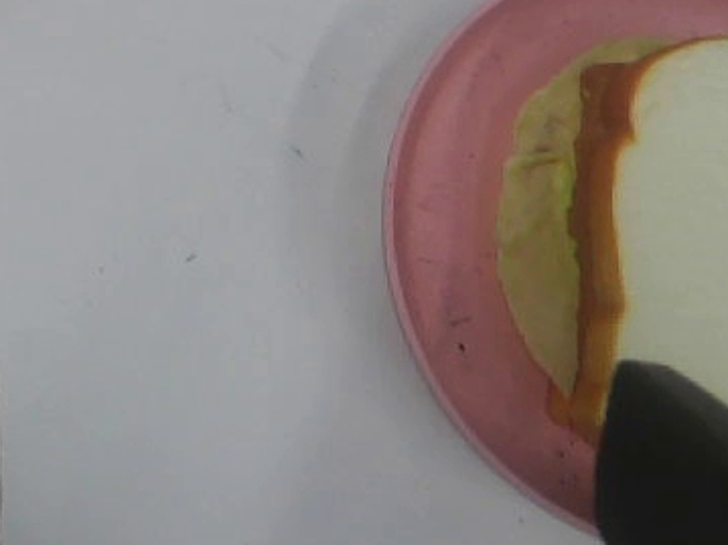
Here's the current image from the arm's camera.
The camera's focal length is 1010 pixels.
From where the picture was taken, the plate at pixel column 443, row 195 is about 36.1 cm away.
From the lens, pixel column 11, row 422 is about 33.2 cm away.
The picture puts pixel column 295, row 462 at a depth of 34.5 cm.
From where the picture was taken, pixel column 343, row 535 is about 34.5 cm away.
As far as I can tell, pixel column 226, row 420 is 34.4 cm from the camera.
